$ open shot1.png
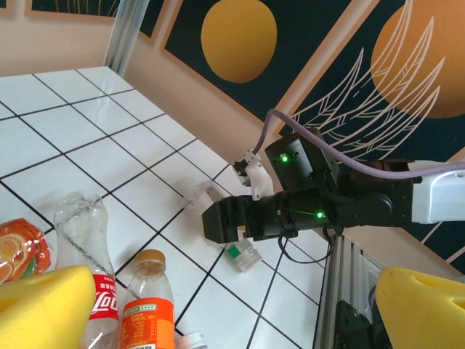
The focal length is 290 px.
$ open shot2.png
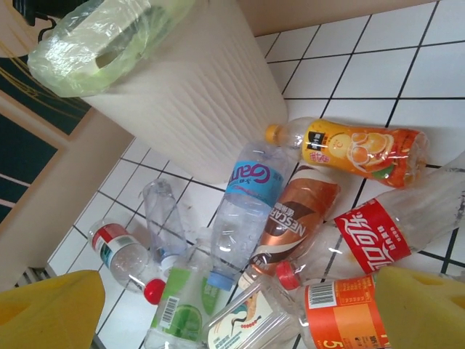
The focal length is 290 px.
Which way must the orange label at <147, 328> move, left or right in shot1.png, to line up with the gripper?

Right

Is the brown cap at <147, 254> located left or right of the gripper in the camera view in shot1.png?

Left

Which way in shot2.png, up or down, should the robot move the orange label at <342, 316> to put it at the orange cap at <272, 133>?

Up

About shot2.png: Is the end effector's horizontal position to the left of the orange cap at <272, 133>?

Yes

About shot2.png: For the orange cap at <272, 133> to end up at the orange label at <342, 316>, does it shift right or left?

Right

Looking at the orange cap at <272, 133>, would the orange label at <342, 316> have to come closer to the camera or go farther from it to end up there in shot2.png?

Farther

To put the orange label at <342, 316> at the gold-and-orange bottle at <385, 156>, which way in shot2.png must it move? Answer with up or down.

Up

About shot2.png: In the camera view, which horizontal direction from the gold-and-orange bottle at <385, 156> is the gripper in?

Left

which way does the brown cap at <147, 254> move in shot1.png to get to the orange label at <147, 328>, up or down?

Down

